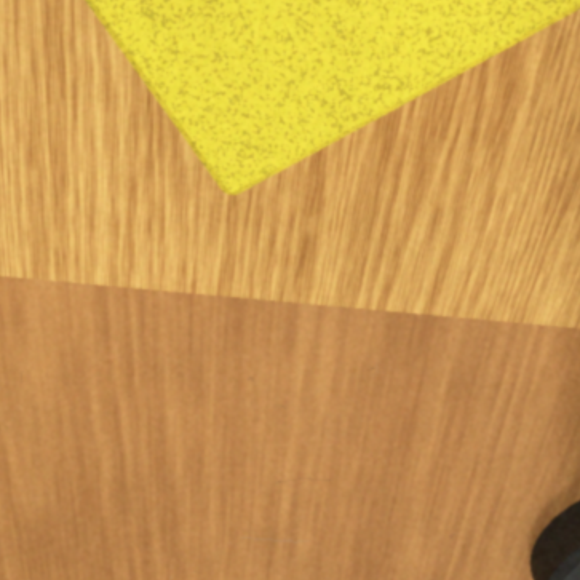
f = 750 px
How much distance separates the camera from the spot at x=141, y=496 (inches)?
11.8

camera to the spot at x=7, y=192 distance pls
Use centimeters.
22.0

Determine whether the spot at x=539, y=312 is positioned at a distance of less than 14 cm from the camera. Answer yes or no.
No

